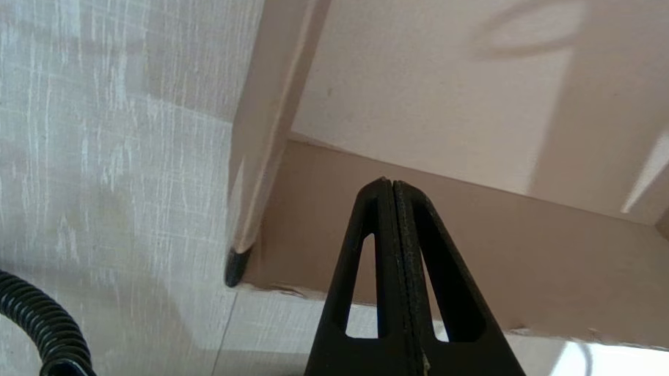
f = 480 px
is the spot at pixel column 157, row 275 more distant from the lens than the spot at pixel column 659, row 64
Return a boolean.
true

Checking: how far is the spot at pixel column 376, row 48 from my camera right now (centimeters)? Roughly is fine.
25 cm from the camera.

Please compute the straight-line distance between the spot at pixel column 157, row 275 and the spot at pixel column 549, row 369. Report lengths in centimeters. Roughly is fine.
It's about 36 cm.

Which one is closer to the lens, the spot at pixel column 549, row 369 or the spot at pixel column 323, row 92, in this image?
Pretty sure it's the spot at pixel column 323, row 92.

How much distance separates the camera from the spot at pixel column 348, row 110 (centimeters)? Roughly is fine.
The depth is 27 cm.

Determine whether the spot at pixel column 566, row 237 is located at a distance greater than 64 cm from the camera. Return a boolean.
false

